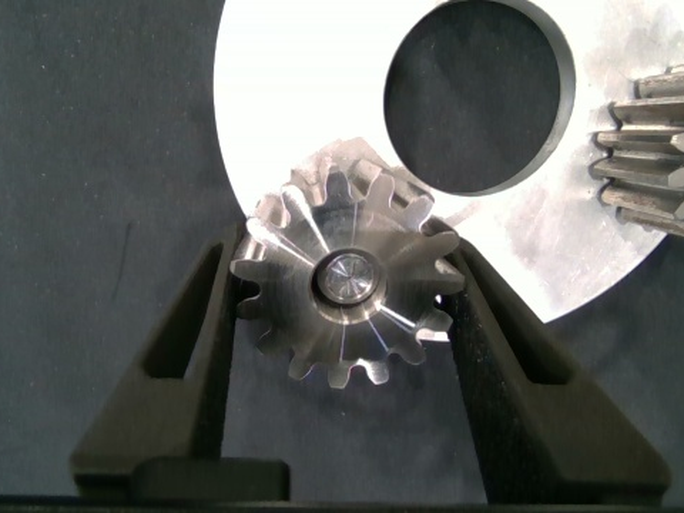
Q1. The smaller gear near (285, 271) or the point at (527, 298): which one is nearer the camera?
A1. smaller gear near (285, 271)

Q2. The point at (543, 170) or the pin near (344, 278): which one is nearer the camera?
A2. pin near (344, 278)

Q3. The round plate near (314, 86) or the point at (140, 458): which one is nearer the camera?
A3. point at (140, 458)

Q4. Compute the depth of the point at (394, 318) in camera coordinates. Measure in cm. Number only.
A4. 10.3

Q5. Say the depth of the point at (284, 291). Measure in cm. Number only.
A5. 10.0

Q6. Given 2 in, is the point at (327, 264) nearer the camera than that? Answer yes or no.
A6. no

